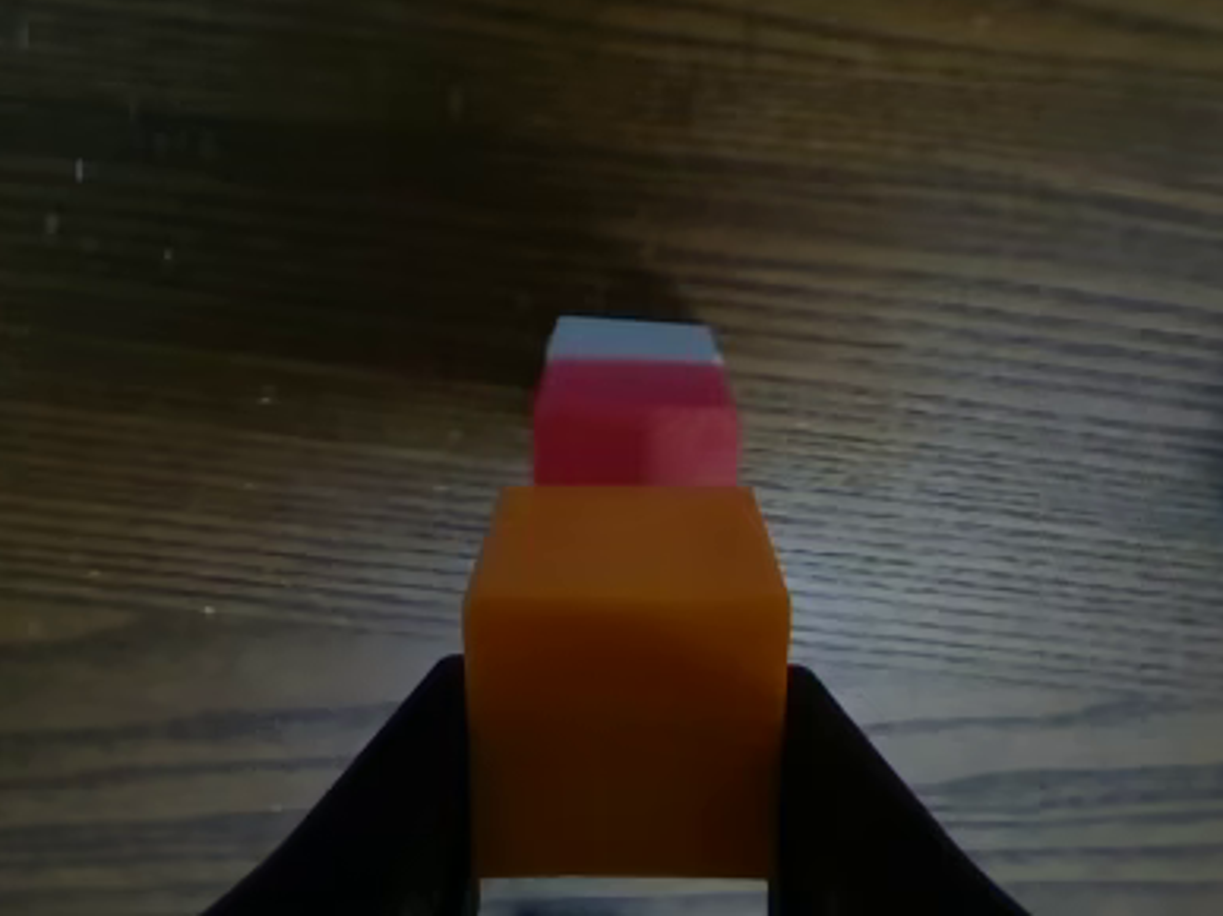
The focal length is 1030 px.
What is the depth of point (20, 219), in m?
0.174
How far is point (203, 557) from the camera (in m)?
0.185
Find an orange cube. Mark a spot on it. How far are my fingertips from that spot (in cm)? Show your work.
Where the fingertips would meet: pixel (617, 726), depth: about 9.7 cm
Orange cube: pixel (624, 595), depth: about 8.4 cm
Ahead = object depth - fingertip depth = 8.4 - 9.7 = -1.3 cm
Right of the fingertips: about 0.1 cm
Down from the fingertips: about -1.6 cm
Distance = sqrt(ahead^2 + right^2 + down^2) = sqrt((-1.3)^2 + 0.1^2 + (-1.6)^2) = 2.1 cm
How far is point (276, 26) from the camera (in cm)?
16.8
